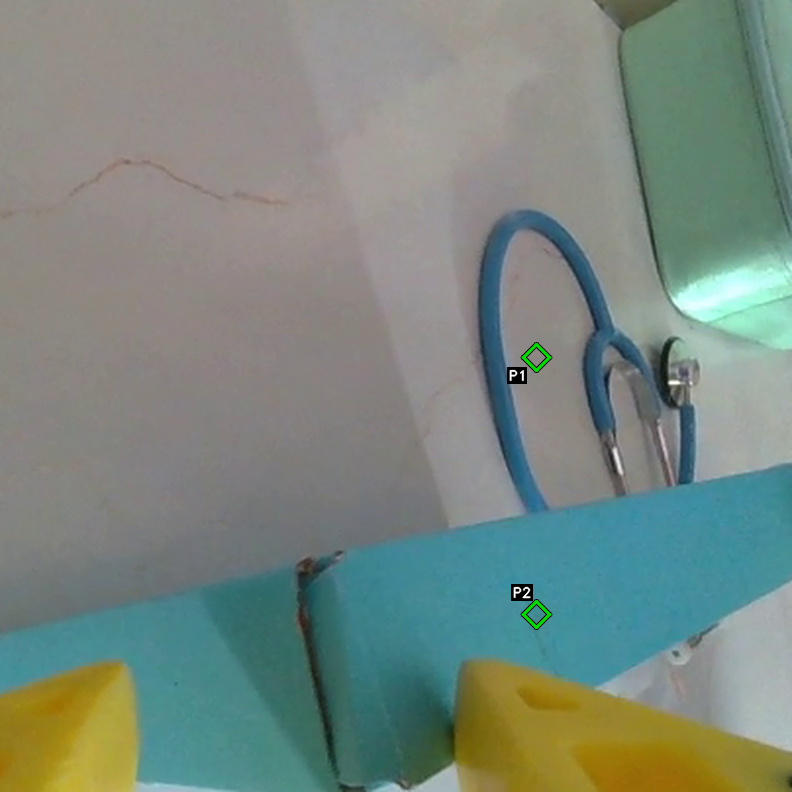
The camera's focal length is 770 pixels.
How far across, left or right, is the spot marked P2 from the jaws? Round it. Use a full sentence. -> The lateral shift required before the jaws line up with the spot marked P2 is 4 cm to the right.
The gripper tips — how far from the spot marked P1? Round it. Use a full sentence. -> The gap from the gripper tips to the spot marked P1 is around 33 cm.
